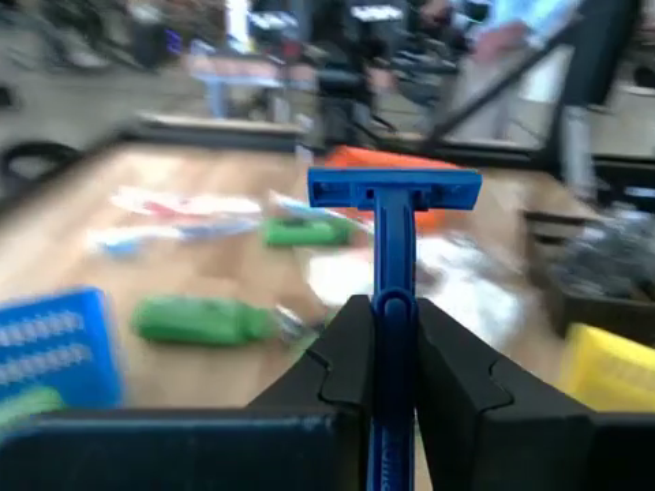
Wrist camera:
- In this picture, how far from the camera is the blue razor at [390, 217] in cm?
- Approx. 9.9 cm
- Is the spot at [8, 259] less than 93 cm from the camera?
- Yes
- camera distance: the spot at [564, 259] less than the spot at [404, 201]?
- No
